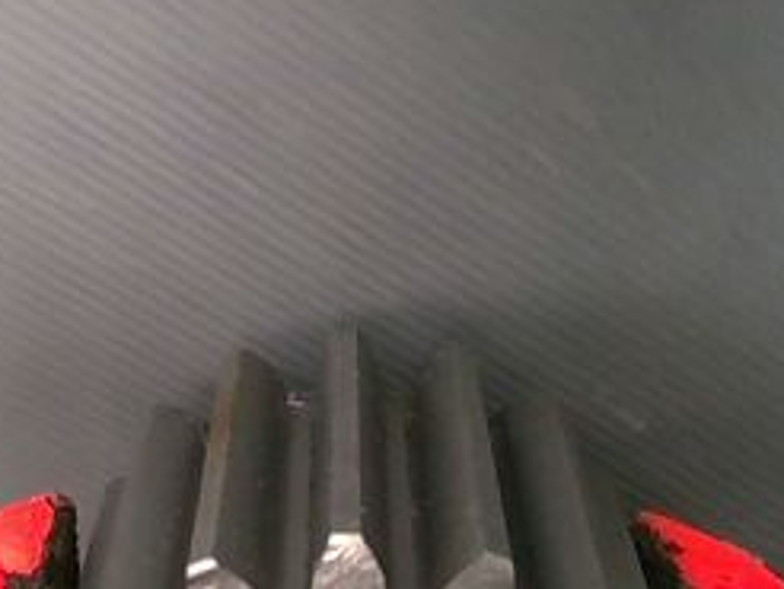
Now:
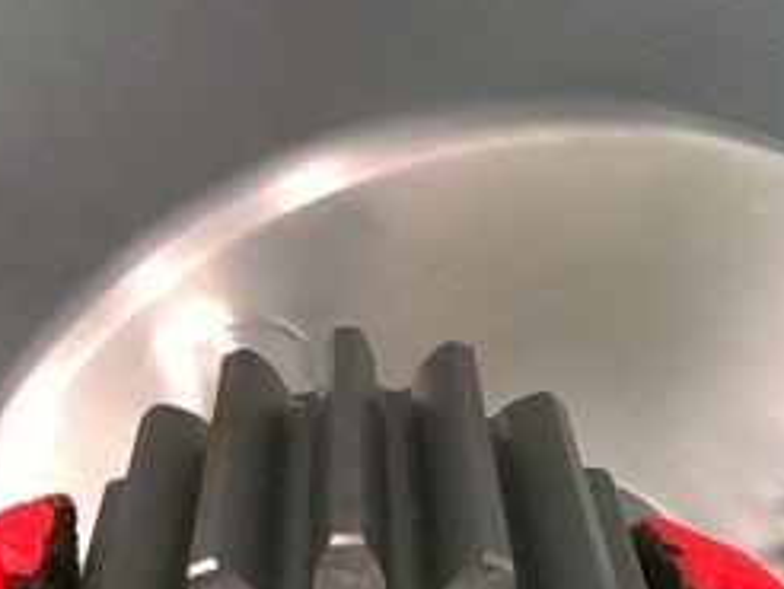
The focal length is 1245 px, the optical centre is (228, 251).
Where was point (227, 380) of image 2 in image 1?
on the gripper
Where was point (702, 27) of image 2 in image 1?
out of view
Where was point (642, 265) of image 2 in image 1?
out of view
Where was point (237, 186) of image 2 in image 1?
out of view
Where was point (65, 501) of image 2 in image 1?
on the gripper
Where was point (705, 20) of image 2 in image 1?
out of view
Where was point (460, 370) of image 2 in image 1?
on the gripper
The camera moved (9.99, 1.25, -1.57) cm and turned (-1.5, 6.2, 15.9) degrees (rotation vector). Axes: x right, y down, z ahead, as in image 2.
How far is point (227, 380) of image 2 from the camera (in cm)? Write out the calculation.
Same point in image 1: it moves with the camera, so can't triangulate
Estimated depth ~ 9.1 cm
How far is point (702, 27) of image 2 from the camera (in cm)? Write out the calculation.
Same point in image 1: out of view, so can't triangulate
Estimated depth ~ 13.1 cm
